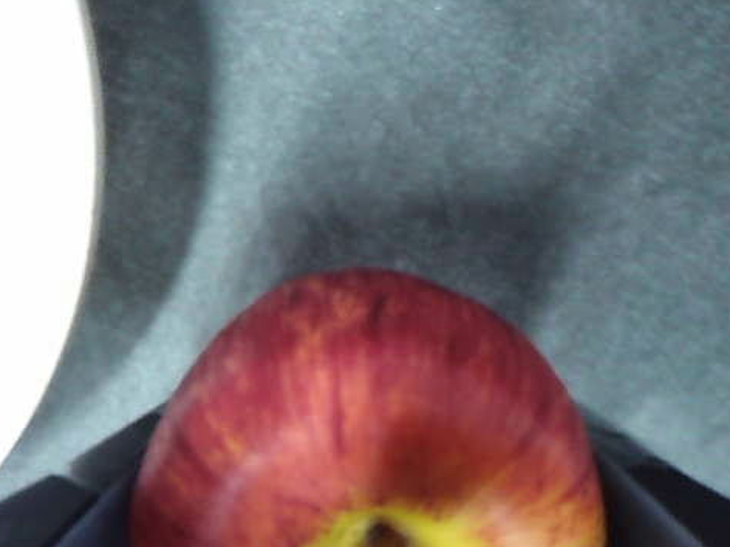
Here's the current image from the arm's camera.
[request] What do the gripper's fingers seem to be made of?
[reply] They seem to be made of plastic or rubber.
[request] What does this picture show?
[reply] A red and yellow apple sits between dark gripper fingers above a grey surface, with part of a white, round-edged object at the left.
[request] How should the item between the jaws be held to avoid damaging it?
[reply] Gently, without squeezing hard.
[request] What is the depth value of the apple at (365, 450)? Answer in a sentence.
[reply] The z-distance from the camera to the apple at (365, 450) is 8.4 cm.
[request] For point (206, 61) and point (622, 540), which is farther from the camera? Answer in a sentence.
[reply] In terms of distance to the camera, between point (206, 61) and point (622, 540) the larger belongs to point (206, 61).
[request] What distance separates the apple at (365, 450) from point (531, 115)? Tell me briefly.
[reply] Straight-line distance, the apple at (365, 450) to point (531, 115): 8.2 cm.
